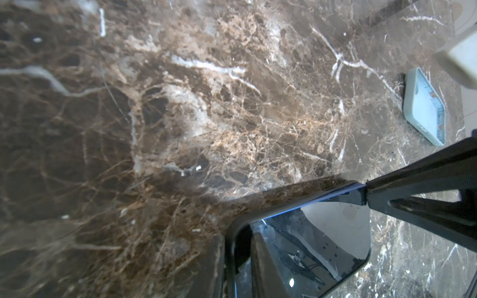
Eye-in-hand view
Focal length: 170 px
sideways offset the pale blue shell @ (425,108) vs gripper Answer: Measured sideways from the fingers, the position of the pale blue shell @ (425,108) is 31.6 centimeters to the right.
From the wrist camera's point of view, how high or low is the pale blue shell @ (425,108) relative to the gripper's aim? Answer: On the wrist cam picture, the pale blue shell @ (425,108) is away from where the fingers aim, vertically, by 1.9 centimeters up.
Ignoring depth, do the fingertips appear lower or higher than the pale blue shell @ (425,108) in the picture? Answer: The fingertips are lower in the picture.
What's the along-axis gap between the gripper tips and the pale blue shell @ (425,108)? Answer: The pale blue shell @ (425,108) lies ahead of the gripper tips, along the gripper axis, by 20.9 centimeters.
